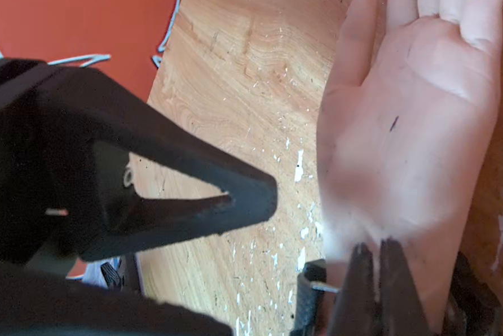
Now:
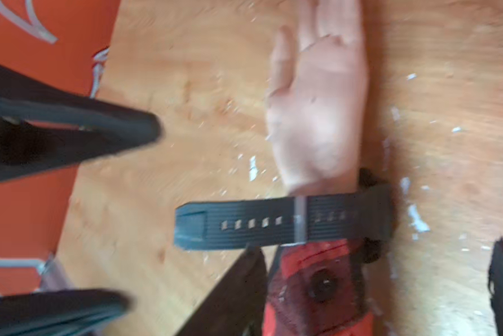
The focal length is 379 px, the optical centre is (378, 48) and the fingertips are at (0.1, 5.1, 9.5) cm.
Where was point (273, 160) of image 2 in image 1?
[317, 183]
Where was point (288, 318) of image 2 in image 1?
out of view
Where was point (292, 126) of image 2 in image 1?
[352, 159]
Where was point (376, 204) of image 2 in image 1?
out of view
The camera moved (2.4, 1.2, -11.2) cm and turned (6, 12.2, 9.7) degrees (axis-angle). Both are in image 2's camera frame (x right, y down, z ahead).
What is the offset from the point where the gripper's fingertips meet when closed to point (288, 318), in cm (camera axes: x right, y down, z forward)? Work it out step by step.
Match in image 1: out of view, so can't triangulate
Estimated depth: about 19.3 cm
Right of the camera: about -4.6 cm
Down from the camera: about 12.9 cm
From the fingertips = (right, down, depth) - fingertips = (-4.6, 12.9, 19.3) - (0.1, 5.1, 9.5) = (-4.7, 7.8, 9.8) cm
Is that point where the fingertips would close? no
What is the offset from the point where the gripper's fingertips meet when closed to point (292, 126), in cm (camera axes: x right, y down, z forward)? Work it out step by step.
Match in image 1: (352, 159)
Lens distortion: small
With the camera's turn undone = (352, 159) rotated by (-6, -12.2, -9.7) degrees = (291, 218)
Shift in y = 218 - 126 = 92 px
Pixels from centre = 218 - 48 = 170 px
Depth = (focal length * move down - pixels from centre * move ahead) / shift = (379 * 1.2 - 170 * (-11.2)) / 92 = (454.8 - (-1904)) / 92 = 2358.8 / 92 = 25.6 cm
Right of the camera: about -5.8 cm
Down from the camera: about 4.9 cm
From the fingertips = (right, down, depth) - fingertips = (-5.8, 4.9, 25.6) - (0.1, 5.1, 9.5) = (-5.9, -0.2, 16.1) cm
Is that point where the fingertips would close? no
